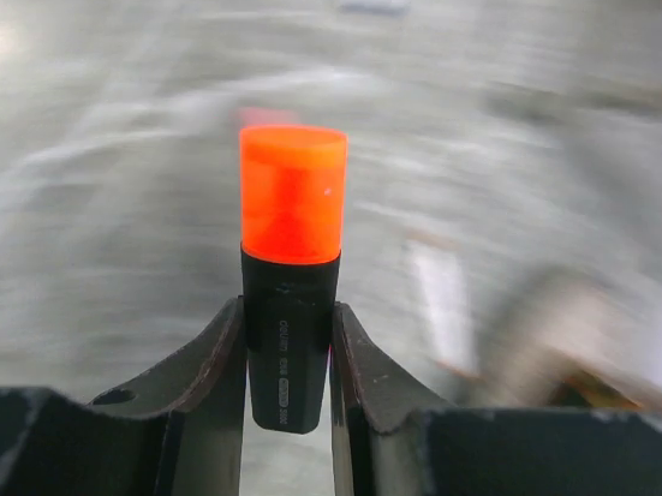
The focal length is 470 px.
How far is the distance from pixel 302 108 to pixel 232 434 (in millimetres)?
172

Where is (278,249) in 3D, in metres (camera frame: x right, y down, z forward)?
(-0.013, 0.000, 0.118)

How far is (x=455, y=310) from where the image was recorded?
338mm

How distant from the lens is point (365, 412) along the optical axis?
0.067m

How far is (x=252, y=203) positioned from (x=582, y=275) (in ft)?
1.352

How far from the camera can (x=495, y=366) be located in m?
0.366

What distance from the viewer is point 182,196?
20.5cm

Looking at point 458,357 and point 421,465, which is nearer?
point 421,465

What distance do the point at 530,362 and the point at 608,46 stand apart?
0.265 meters

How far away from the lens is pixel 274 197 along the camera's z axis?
11.2cm

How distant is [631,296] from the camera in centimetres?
51.8

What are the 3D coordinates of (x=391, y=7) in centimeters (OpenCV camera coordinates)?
(3.2, -12.8, 25.2)

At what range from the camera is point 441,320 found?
1.087 feet

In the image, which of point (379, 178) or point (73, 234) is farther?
point (379, 178)

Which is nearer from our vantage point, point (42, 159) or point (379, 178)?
point (42, 159)

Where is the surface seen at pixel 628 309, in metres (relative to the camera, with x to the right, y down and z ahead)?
(0.295, 0.061, 0.472)

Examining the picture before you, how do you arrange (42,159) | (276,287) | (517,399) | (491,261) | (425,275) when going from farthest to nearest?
(517,399)
(491,261)
(425,275)
(42,159)
(276,287)

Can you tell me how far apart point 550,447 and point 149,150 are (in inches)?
7.59

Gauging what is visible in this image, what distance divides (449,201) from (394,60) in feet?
0.322

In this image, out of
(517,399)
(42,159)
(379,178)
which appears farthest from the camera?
(517,399)

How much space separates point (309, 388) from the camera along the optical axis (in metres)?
0.146

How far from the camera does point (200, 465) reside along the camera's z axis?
0.071 m

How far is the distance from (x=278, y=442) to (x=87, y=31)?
0.223 metres
